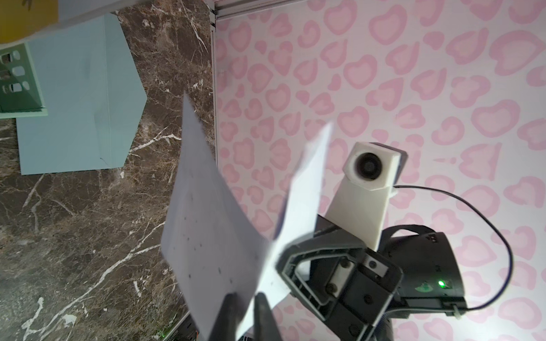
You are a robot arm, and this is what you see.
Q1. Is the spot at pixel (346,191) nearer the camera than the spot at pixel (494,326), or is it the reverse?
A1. The spot at pixel (346,191)

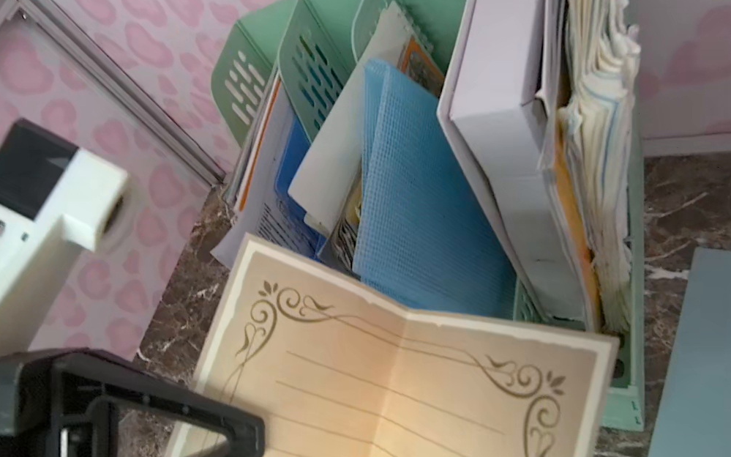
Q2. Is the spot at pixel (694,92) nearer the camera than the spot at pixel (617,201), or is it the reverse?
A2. The spot at pixel (617,201)

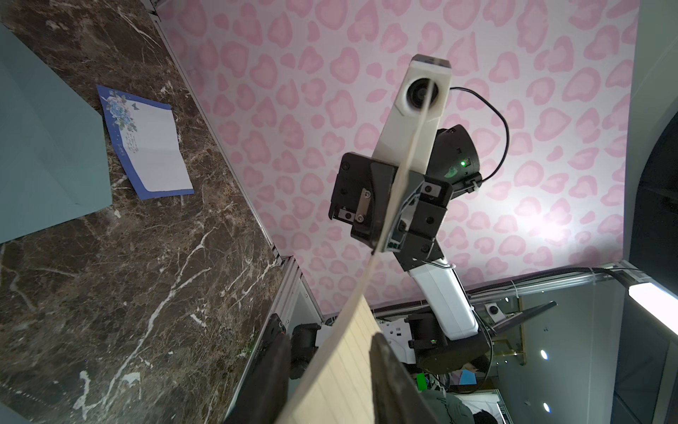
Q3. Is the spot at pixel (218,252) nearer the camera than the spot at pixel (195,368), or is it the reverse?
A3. The spot at pixel (195,368)

